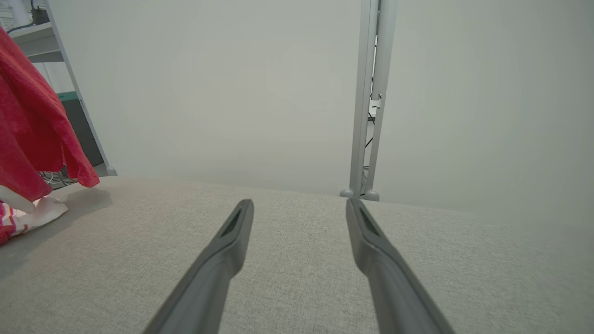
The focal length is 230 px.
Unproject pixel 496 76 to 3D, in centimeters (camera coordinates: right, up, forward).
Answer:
(41.6, 22.6, 46.3)

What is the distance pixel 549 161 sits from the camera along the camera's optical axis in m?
0.493

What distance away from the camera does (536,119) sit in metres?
0.470

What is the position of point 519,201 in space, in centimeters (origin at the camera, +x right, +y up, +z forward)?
(55.0, -4.1, 55.0)

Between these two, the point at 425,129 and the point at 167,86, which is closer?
the point at 425,129

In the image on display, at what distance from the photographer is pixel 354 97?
0.562 metres

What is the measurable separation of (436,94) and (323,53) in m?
0.277

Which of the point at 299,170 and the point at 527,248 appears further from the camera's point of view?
the point at 299,170

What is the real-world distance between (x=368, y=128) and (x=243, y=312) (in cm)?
53.0

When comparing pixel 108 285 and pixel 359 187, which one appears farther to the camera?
pixel 359 187

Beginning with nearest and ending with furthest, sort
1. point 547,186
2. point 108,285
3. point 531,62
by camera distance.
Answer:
point 108,285, point 531,62, point 547,186

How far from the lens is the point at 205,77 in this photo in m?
0.648

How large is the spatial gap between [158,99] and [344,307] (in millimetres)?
811

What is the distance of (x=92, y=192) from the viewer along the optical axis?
1.394 feet

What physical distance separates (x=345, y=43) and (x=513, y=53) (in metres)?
0.341

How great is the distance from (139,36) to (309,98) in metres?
0.536

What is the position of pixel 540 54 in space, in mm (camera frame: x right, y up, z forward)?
(479, 256, 423)

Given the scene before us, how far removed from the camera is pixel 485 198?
0.574 m

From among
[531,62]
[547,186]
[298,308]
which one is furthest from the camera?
[547,186]

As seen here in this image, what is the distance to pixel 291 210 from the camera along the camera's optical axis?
0.338 m

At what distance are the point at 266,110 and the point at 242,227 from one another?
0.599 m

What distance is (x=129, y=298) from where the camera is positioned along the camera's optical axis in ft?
0.663

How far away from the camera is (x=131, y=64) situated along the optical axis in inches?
27.39
